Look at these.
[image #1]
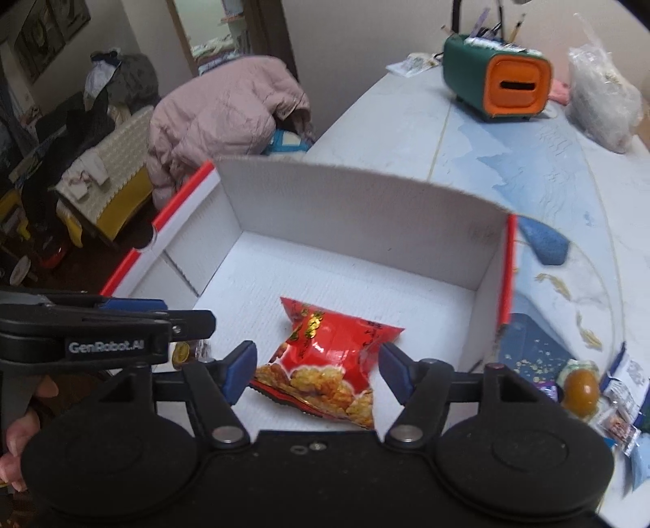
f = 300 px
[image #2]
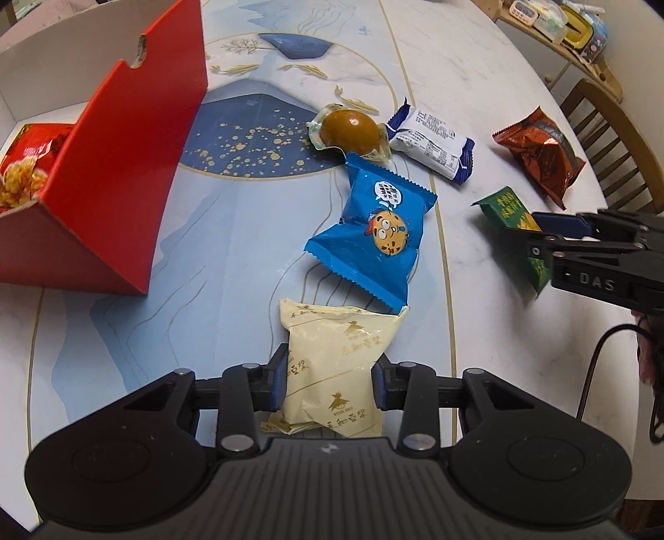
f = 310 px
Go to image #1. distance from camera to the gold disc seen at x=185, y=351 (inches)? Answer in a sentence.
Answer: Looking through the camera, the gold disc seen at x=185, y=351 is about 9.7 inches away.
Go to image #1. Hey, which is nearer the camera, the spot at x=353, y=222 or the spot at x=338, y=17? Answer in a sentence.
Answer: For the spot at x=353, y=222 versus the spot at x=338, y=17, closer to the camera is the spot at x=353, y=222.
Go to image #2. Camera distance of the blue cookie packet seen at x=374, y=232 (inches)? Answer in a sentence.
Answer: The blue cookie packet seen at x=374, y=232 is at a depth of 6.6 inches.
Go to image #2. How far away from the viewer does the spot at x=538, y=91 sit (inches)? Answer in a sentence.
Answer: From where the picture was taken, the spot at x=538, y=91 is about 14.3 inches away.
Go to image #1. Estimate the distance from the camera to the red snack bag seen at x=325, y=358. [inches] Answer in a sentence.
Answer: In camera coordinates, the red snack bag seen at x=325, y=358 has a depth of 7.7 inches.
